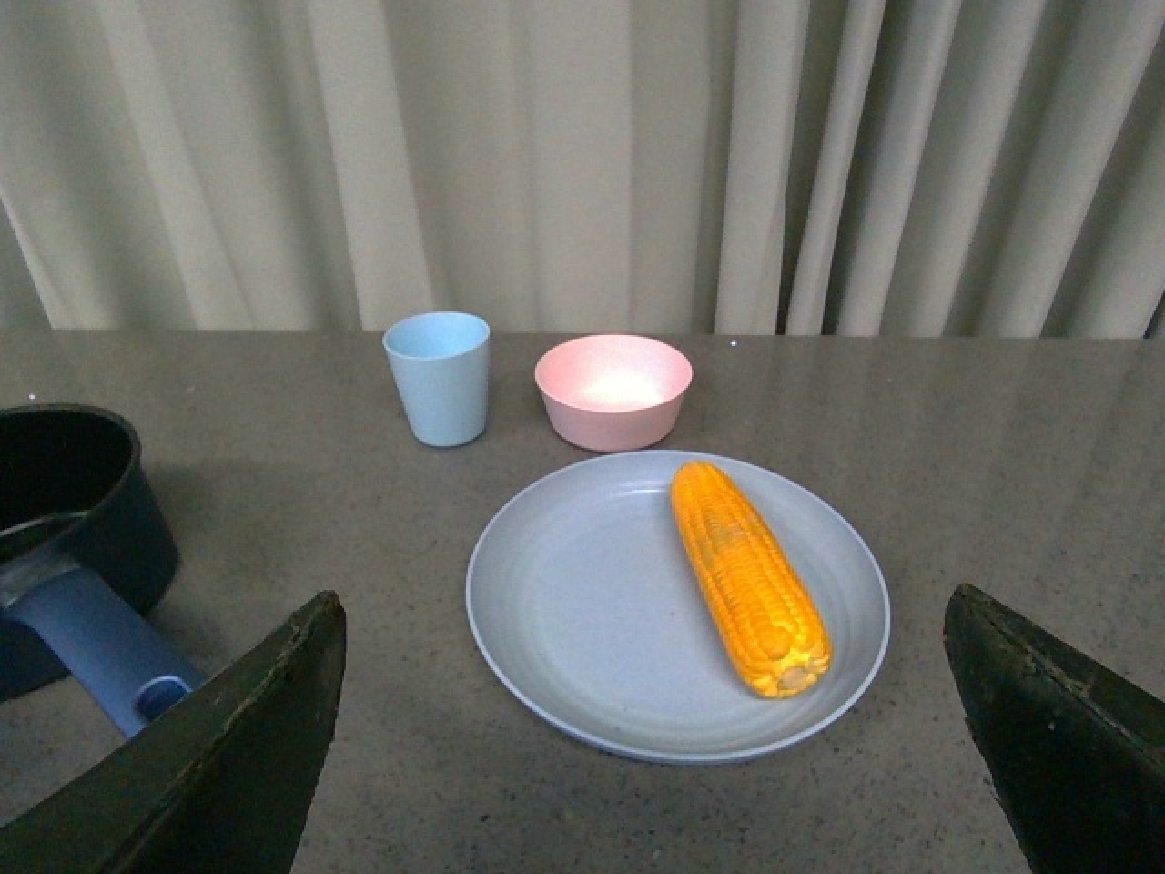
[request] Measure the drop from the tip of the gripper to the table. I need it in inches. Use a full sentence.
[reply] The fingertips are 9.2 inches off the table.
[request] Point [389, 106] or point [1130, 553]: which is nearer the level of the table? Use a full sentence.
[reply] Of point [389, 106] and point [1130, 553], point [1130, 553] is lower.
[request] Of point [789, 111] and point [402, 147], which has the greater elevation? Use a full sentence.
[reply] Of point [789, 111] and point [402, 147], point [789, 111] is higher.
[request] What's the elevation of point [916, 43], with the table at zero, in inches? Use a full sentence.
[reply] Point [916, 43] is 10.1 inches above the table.
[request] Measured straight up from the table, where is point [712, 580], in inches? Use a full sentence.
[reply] Point [712, 580] is 1.5 inches above the table.
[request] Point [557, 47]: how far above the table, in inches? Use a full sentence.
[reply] Relative to the table, the height of point [557, 47] is 9.9 inches.
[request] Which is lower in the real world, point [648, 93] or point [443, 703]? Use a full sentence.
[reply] Of point [648, 93] and point [443, 703], point [443, 703] is lower.
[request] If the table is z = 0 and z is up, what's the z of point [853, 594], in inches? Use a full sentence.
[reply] Measured up from the table, point [853, 594] is at 0.8 inches.
